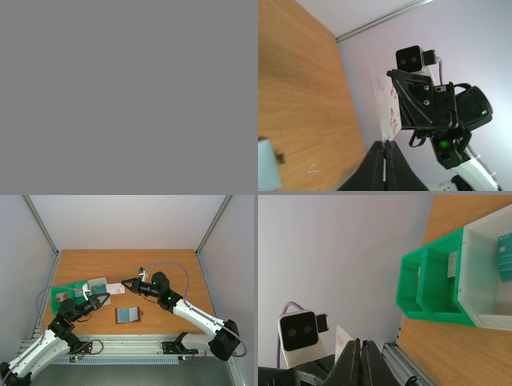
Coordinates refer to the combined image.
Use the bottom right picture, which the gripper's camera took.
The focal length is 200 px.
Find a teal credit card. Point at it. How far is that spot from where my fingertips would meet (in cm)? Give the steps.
Where the fingertips would meet: at (361, 351), depth ≈ 9.5 cm
Teal credit card: at (510, 256), depth ≈ 33.4 cm
Ahead = object depth − fingertip depth = 33.4 − 9.5 = 23.9 cm
Right of the fingertips ≈ 25.6 cm
Down from the fingertips ≈ -7.4 cm
Straight-line distance = √(ahead² + right² + down²) = √(23.9² + 25.6² + (-7.4)²) = 35.8 cm
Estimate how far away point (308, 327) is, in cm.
23.7
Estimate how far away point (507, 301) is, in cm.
33.9
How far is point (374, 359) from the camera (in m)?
0.07
